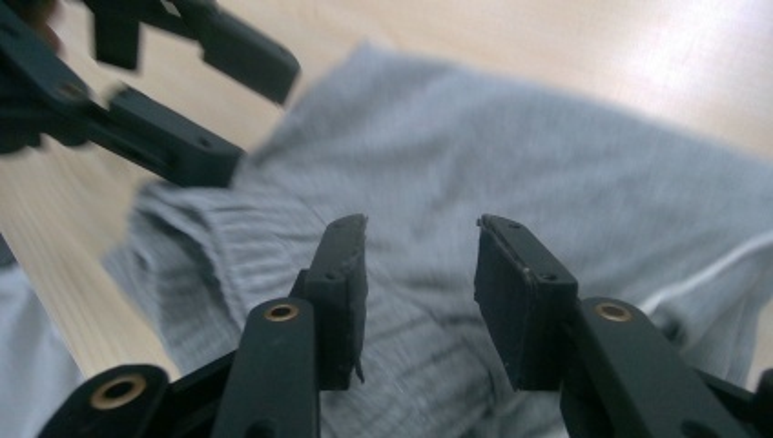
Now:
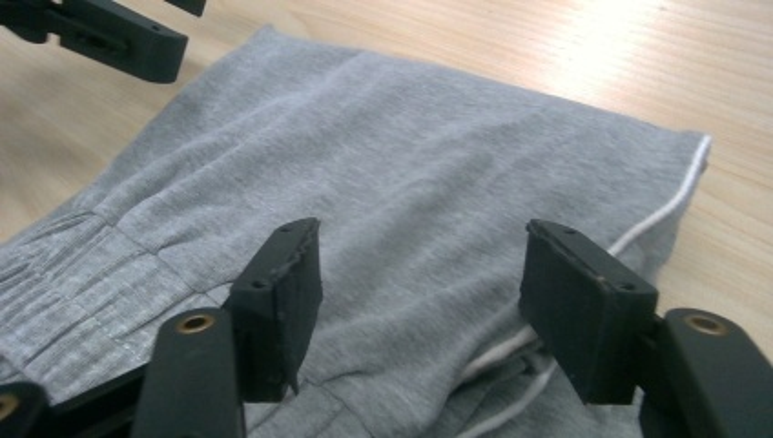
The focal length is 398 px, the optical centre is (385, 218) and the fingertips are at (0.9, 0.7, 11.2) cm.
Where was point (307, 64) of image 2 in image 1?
[400, 84]
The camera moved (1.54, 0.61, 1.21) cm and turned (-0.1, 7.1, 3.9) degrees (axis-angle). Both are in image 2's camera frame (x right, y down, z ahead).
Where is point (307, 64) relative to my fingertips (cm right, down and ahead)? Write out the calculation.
In image 1: (400, 84)
Lens distortion: small
With the camera's turn undone = (400, 84) rotated by (0.1, -7.1, -3.9) degrees = (341, 84)
Shift in x = 341 − 307 = 34 px
Pixels from centre = 341 − 385 = -44 px
Depth = (focal length × move right − pixels from centre × move ahead) / shift = (398 × 1.54 − (-44) × 1.21) / 34 = (612.92 − (-53.24)) / 34 = 666.16 / 34 = 19.6 cm
Right of the camera = (x − centre x) × depth / focal length = (307 − 385) × 19.6 / 398 = -3.8 cm
Down from the camera = (y − centre y) × depth / focal length = (64 − 218) × 19.6 / 398 = -7.6 cm
Offset = (right, down, depth) − fingertips = (-3.8, -7.6, 19.6) − (0.9, 0.7, 11.2) = (-4.7, -8.3, 8.4) cm
If I closed now, would that point be between the fingertips? no
